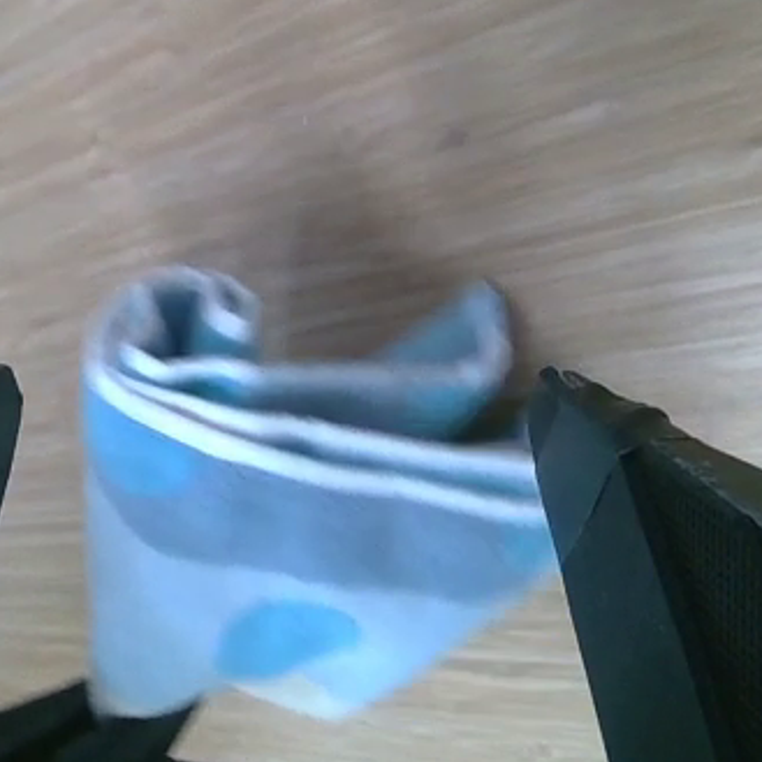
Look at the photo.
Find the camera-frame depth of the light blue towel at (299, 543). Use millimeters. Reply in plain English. It's roughly 226 mm from the lens.
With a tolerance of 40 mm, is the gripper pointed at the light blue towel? no
